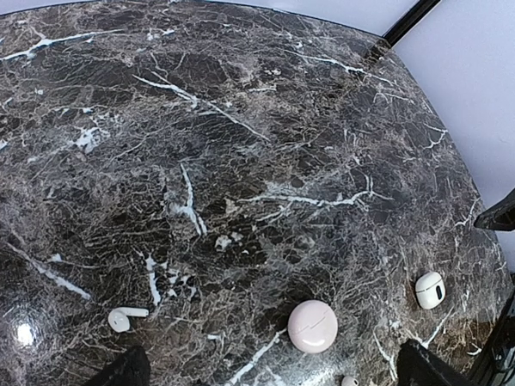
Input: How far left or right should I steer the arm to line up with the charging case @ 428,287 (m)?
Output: right 0.201m
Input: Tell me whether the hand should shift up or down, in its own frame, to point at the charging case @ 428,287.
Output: down
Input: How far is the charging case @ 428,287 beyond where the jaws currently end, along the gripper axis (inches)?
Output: 7.8in
